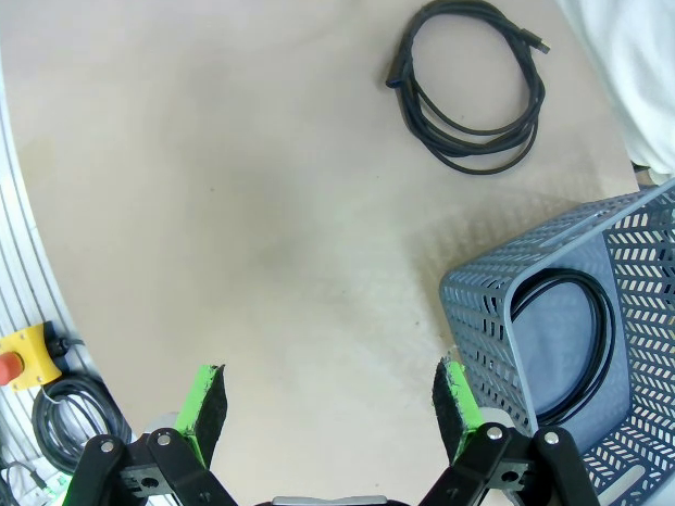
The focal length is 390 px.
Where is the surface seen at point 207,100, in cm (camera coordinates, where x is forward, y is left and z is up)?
(30.1, 10.9, 12.9)

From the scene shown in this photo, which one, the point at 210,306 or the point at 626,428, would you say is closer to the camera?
the point at 210,306

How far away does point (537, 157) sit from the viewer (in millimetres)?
341

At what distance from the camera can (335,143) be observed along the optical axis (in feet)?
1.037

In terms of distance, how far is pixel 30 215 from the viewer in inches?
16.08

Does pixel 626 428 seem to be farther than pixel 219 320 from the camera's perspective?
Yes

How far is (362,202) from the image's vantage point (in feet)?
1.051

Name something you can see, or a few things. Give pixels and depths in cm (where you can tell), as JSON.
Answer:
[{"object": "red button", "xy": [4, 368], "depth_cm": 32.1}, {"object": "coiled cable", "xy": [562, 341]}]

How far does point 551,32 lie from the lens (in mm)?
341

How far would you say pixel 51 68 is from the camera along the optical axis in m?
0.278

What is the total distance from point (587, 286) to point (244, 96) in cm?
36.7

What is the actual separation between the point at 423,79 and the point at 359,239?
0.156m

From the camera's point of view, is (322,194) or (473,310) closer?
(473,310)

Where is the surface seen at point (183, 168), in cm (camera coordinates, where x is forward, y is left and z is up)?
(30.1, 12.6, 7.0)

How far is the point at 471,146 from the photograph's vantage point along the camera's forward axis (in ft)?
1.039

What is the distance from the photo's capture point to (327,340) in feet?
1.052

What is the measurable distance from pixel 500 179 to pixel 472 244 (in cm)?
6.8

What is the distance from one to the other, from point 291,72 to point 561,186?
10.96 inches
